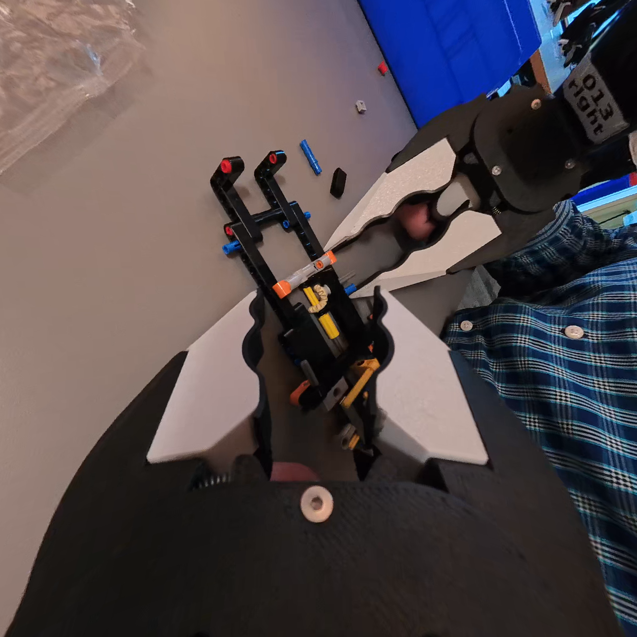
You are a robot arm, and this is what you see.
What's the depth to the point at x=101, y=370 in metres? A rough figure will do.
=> Around 0.11 m
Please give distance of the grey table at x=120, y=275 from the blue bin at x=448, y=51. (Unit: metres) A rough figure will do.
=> Around 0.35 m
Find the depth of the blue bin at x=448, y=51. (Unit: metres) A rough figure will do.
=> Around 0.26 m
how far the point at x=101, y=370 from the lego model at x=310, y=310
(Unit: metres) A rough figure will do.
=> Around 0.11 m
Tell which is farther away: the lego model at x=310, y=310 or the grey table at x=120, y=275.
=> The lego model
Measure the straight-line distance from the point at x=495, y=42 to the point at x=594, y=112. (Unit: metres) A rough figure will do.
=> Around 0.17 m
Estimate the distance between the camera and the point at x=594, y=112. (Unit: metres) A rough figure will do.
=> Around 0.14 m
